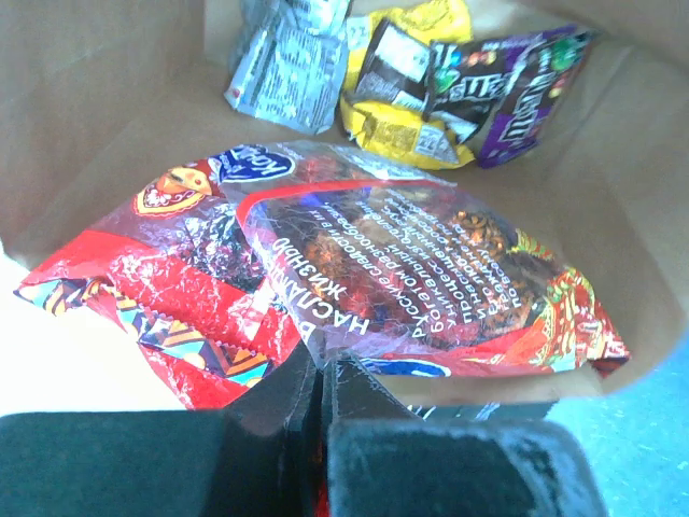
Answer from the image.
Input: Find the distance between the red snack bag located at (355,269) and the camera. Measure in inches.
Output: 5.6
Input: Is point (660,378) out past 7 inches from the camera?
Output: Yep
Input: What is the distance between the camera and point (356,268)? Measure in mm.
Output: 143
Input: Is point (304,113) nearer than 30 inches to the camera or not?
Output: Yep
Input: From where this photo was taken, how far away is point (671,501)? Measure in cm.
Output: 42.4
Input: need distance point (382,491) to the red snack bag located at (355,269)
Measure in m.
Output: 0.114
